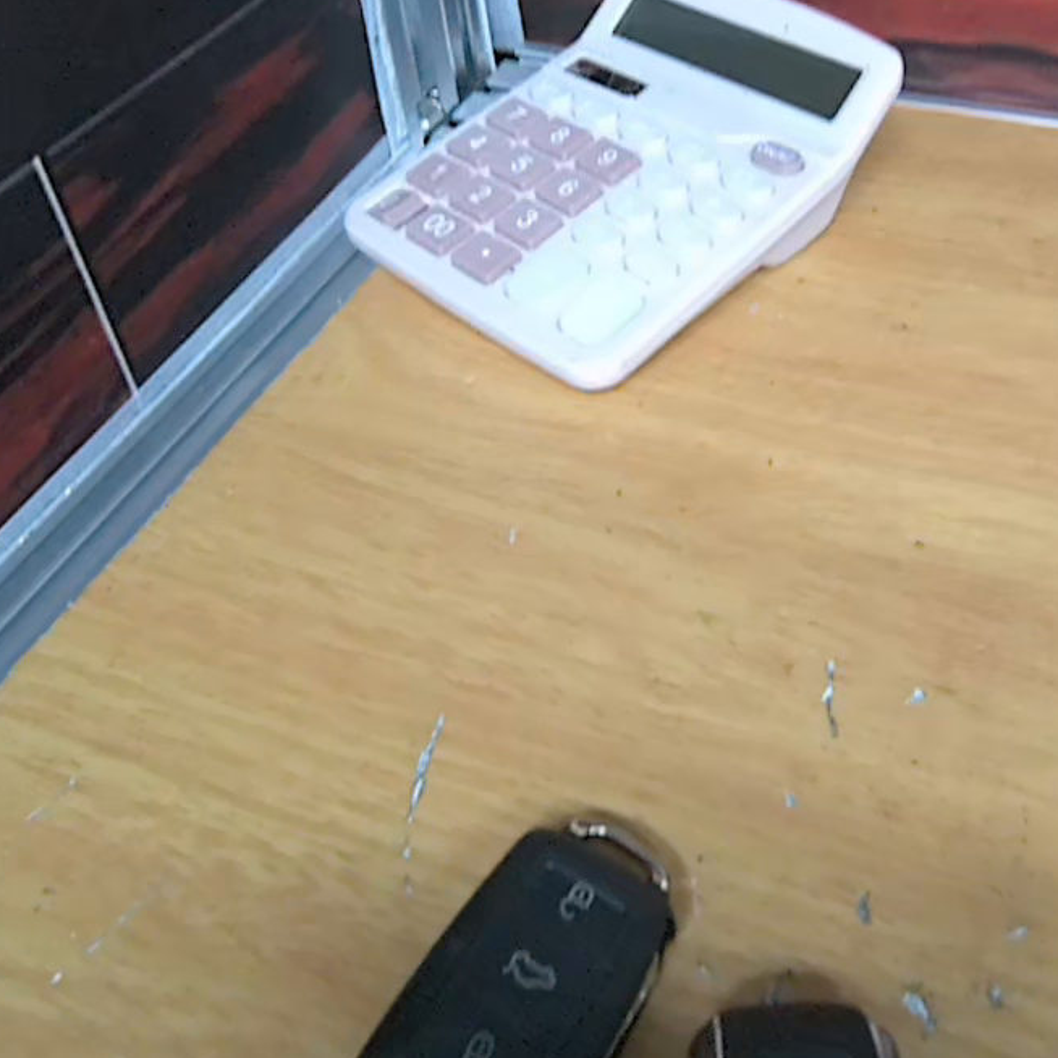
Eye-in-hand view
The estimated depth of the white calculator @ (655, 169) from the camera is 0.34 m.
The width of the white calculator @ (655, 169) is 0.15 m.
